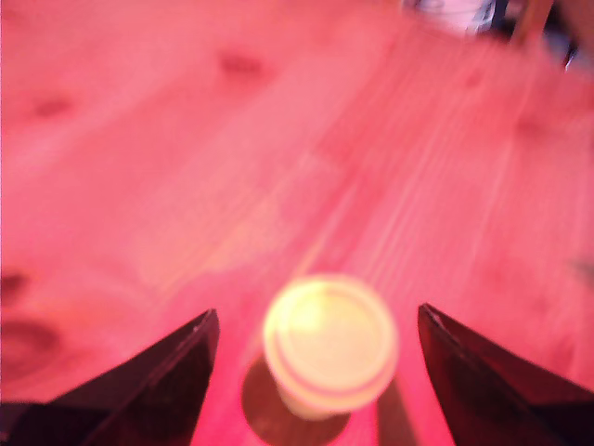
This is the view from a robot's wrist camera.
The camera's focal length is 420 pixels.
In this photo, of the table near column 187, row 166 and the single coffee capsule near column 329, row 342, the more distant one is the table.
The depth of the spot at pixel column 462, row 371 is 9.6 centimetres.
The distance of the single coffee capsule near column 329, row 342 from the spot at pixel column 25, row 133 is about 17.7 centimetres.
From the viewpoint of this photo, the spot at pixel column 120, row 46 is 25.1 centimetres away.
